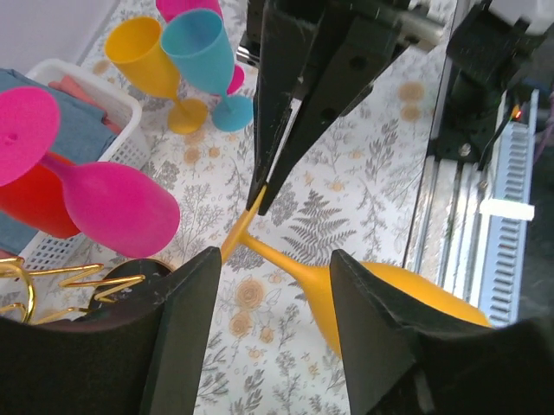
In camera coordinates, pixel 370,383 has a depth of 0.084m.
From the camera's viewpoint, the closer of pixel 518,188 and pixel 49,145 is pixel 49,145.
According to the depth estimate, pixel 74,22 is 0.701m from the camera.
